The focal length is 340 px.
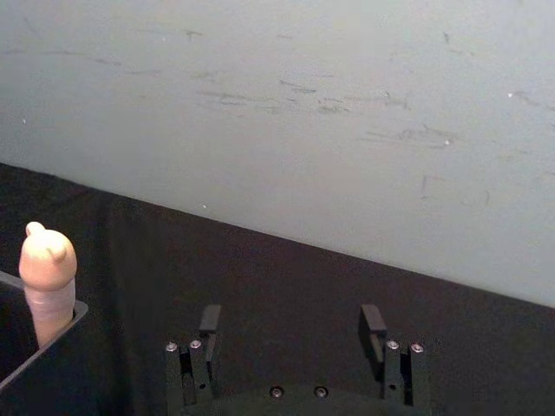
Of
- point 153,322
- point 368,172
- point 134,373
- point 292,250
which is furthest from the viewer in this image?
point 292,250

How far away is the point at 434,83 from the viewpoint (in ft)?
1.024

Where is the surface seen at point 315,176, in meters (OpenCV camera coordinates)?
(0.045, -0.036, 0.388)

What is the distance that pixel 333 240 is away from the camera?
0.418 metres

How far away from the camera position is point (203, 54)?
365mm

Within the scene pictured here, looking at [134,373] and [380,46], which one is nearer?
[134,373]

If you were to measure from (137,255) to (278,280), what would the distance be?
15.5 centimetres

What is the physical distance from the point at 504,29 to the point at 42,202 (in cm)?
53.4

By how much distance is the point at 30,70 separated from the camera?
1.449ft

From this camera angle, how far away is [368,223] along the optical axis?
393 mm

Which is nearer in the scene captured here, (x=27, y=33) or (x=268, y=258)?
(x=268, y=258)

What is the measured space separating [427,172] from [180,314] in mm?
278

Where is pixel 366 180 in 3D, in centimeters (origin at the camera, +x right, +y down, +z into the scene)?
(9.9, -3.0, 37.2)

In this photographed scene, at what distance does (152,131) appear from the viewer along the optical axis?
42.8 centimetres

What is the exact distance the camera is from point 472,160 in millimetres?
332

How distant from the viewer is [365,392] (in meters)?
0.264

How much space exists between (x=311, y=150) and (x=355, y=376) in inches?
8.89

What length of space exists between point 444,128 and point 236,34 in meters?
0.227

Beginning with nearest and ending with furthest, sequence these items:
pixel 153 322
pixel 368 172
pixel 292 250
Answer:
pixel 153 322 → pixel 368 172 → pixel 292 250

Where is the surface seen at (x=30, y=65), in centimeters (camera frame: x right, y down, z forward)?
(-31.7, -18.5, 43.8)

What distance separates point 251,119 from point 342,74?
4.33 inches

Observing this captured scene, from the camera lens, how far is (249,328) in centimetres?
30.3
